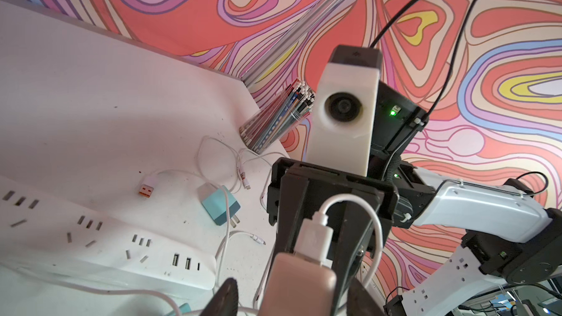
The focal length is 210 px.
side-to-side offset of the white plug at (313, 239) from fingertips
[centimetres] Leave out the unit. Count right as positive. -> 1.1
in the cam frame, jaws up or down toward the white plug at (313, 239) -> up
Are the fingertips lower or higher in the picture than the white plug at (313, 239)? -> lower
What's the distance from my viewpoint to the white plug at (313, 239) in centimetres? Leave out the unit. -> 9.7
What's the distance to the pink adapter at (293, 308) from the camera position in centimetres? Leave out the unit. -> 8.3
